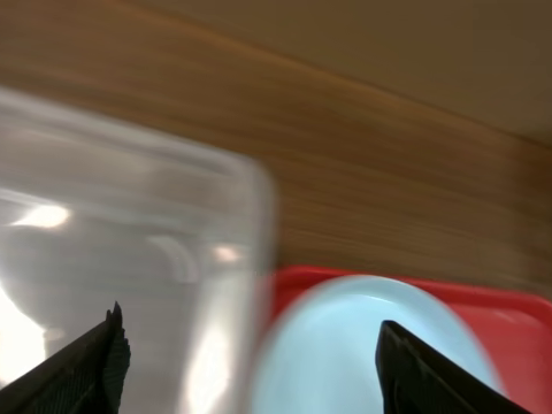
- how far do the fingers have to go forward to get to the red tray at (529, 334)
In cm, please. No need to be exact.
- About 16 cm
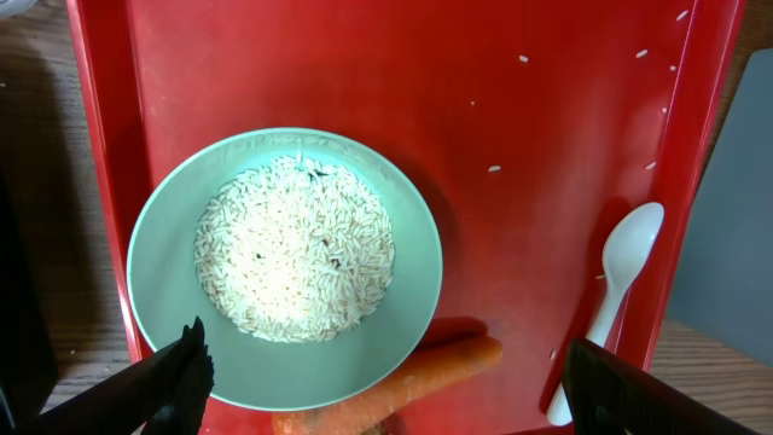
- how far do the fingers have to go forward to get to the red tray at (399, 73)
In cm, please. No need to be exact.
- About 13 cm
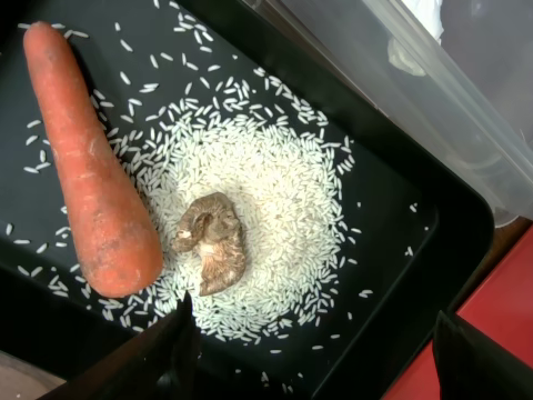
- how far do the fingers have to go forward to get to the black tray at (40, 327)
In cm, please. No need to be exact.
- About 6 cm
